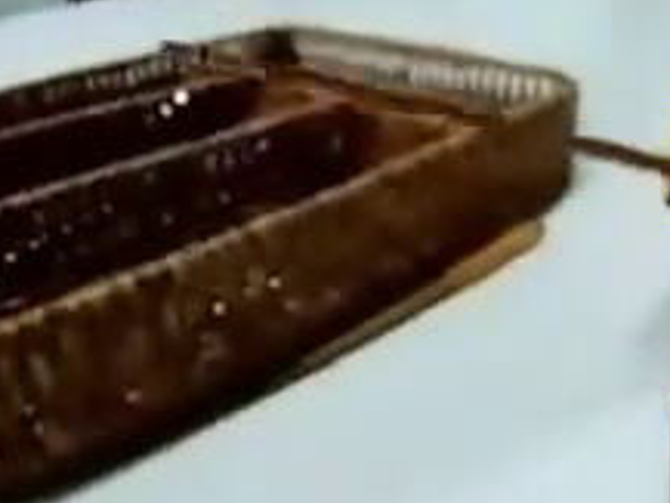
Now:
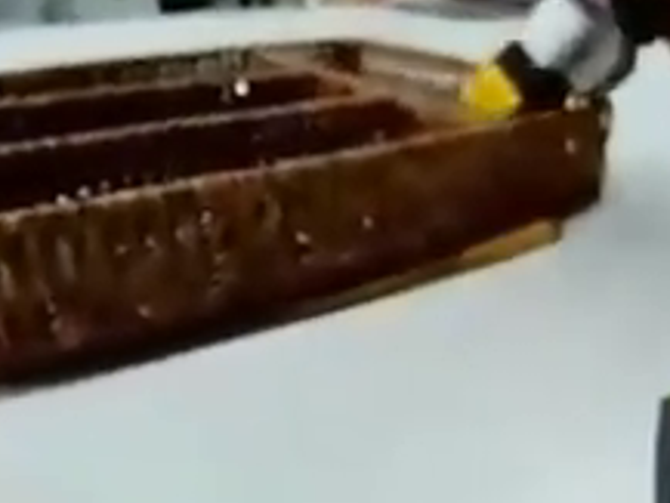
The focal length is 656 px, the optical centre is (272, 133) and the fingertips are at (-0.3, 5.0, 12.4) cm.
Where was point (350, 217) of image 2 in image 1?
[335, 263]
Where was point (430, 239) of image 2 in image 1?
[417, 263]
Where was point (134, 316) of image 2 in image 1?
[123, 404]
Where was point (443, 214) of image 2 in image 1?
[428, 238]
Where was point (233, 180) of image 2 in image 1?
[209, 251]
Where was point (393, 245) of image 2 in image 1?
[380, 274]
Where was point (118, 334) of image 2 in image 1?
[111, 433]
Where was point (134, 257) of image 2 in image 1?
[115, 348]
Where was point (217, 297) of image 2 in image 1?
[209, 371]
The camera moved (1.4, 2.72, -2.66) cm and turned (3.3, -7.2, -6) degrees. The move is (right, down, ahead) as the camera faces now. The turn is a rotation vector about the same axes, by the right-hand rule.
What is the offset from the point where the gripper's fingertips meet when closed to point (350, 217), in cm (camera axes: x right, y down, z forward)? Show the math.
Match in image 1: (335, 263)
Lens distortion: small
Without the rotation = (335, 263) rotated by (-3.3, 7.2, 6) degrees = (404, 316)
Shift in y = 316 - 217 = 99 px
Pixels from centre = 316 - 133 = 183 px
Depth = (focal length * move down - pixels from centre * move ahead) / shift = (656 * 2.72 - 183 * (-2.66)) / 99 = (1784.32 - (-486.78)) / 99 = 2271.1 / 99 = 22.9 cm
Right of the camera = (x - centre x) * depth / focal length = (350 - 272) * 22.9 / 656 = 2.7 cm
Down from the camera = (y - centre y) * depth / focal length = (217 - 133) * 22.9 / 656 = 2.9 cm
Offset = (right, down, depth) - fingertips = (2.7, 2.9, 22.9) - (-0.3, 5.0, 12.4) = (3.0, -2.1, 10.5) cm
Would closing now pinch that exact spot? no
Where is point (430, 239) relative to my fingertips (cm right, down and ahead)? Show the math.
Match in image 1: (417, 263)
Lens distortion: small
Without the rotation = (417, 263) rotated by (-3.3, 7.2, 6) degrees = (492, 328)
Shift in y = 328 - 239 = 89 px
Pixels from centre = 328 - 133 = 195 px
Depth = (focal length * move down - pixels from centre * move ahead) / shift = (656 * 2.72 - 195 * (-2.66)) / 89 = (1784.32 - (-518.7)) / 89 = 2303.02 / 89 = 25.9 cm
Right of the camera ~ 6.4 cm
Down from the camera ~ 4.3 cm
Offset = (right, down, depth) - fingertips = (6.4, 4.3, 25.9) - (-0.3, 5.0, 12.4) = (6.7, -0.7, 13.5) cm
Would closing now pinch that exact spot? no
